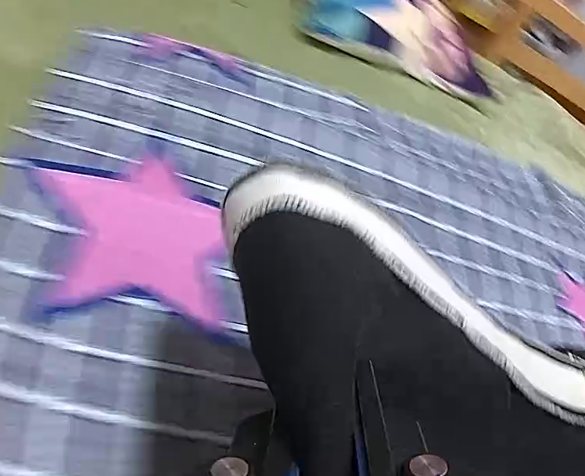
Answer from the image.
Tell me if the spot at pixel (474, 8) is nearer to the camera than 4 m. Format: JSON
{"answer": true}
hey which is further back, the spot at pixel (227, 167) or the spot at pixel (261, 2)
Format: JSON
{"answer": "spot at pixel (261, 2)"}
Say the depth of the spot at pixel (470, 75). (Unit: metres) Format: JSON
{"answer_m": 0.787}
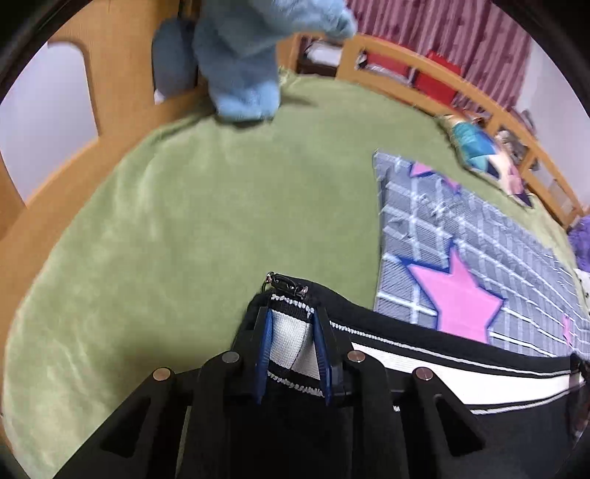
Tell me if the spot at pixel (145, 303) is nearer to the camera than 0.3 m. Format: JSON
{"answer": true}
hey which is further back, the spot at pixel (446, 356) or the spot at pixel (283, 437)
Format: JSON
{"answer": "spot at pixel (446, 356)"}
Say the depth of the spot at pixel (237, 355). (Unit: metres) Format: JSON
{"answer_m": 0.075}
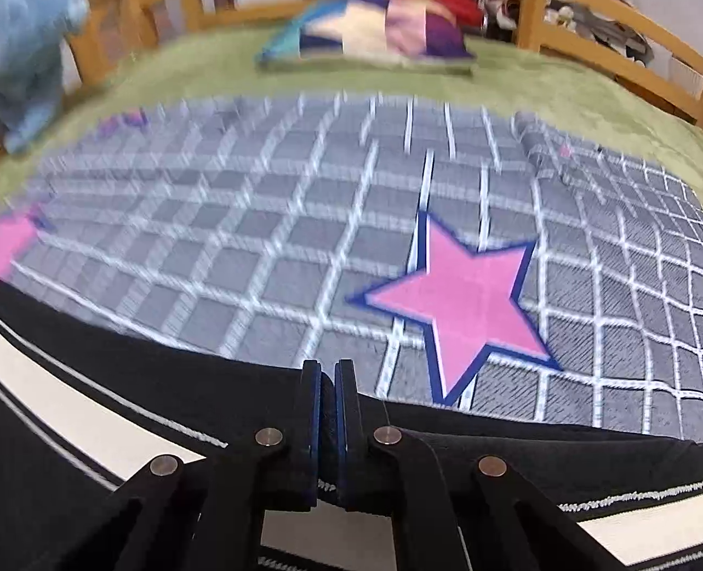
Tell me if the spot at pixel (307, 247) is nearer to the camera than 0.5 m. Format: JSON
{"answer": true}
hey which is further back, the spot at pixel (281, 124) or the spot at pixel (538, 270)
Format: JSON
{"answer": "spot at pixel (281, 124)"}
Say the depth of the spot at pixel (136, 240). (Unit: metres) Format: JSON
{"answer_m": 0.223}
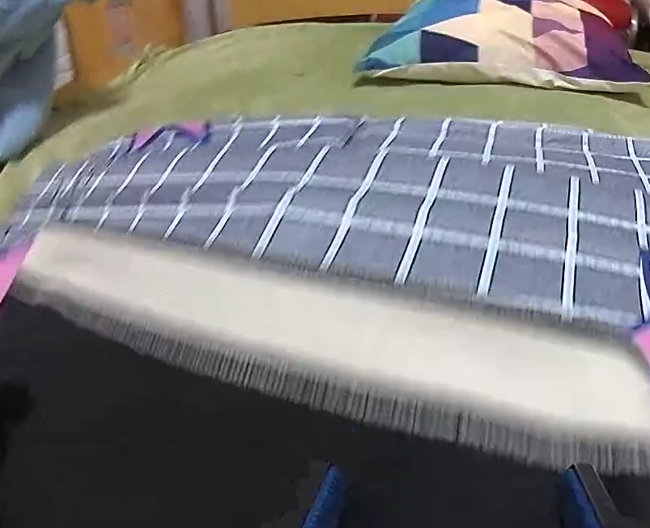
Tell me if the spot at pixel (24, 312) is nearer to the camera than 0.4 m. Format: JSON
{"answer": true}
hey which is further back, the spot at pixel (159, 262) or the spot at pixel (99, 515)
Format: JSON
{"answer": "spot at pixel (159, 262)"}
Say the depth of the spot at pixel (579, 69). (Unit: metres) Format: JSON
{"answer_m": 0.530}
